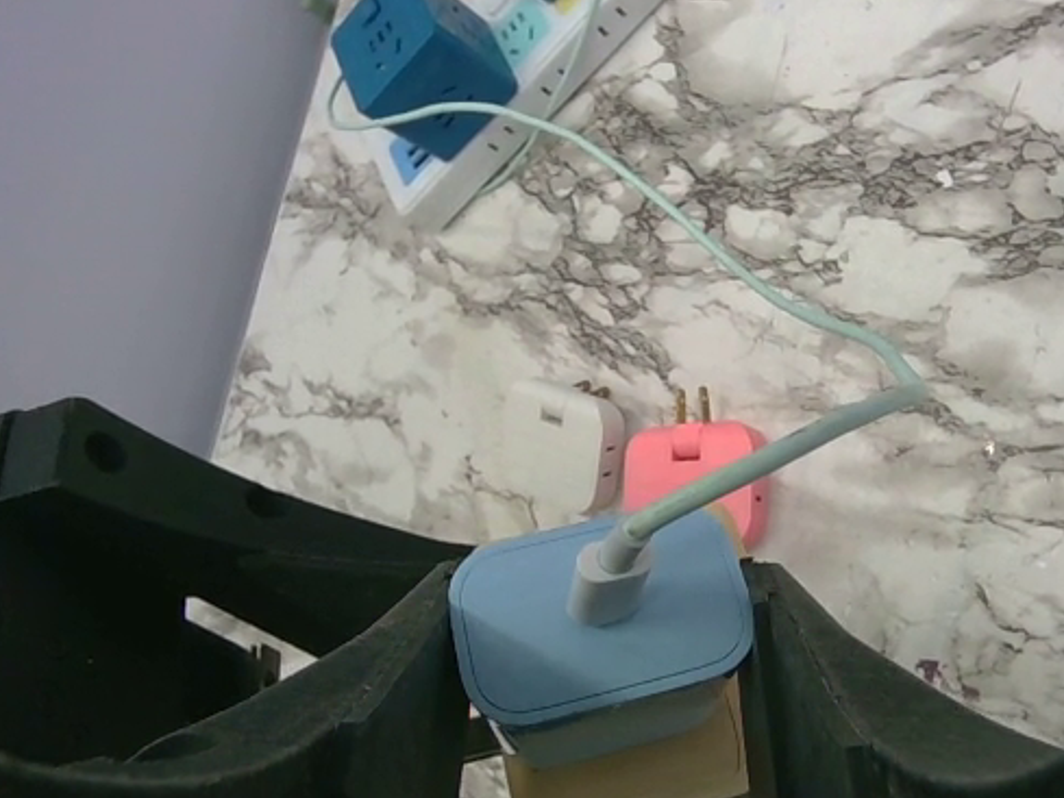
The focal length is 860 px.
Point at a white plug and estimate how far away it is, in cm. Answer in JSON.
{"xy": [566, 435], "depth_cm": 40.3}
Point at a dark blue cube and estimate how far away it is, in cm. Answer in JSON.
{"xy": [412, 44], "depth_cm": 39.6}
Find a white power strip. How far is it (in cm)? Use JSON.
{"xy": [536, 33], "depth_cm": 43.7}
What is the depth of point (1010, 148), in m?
0.332
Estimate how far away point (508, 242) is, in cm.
47.4
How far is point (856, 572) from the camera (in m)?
0.346
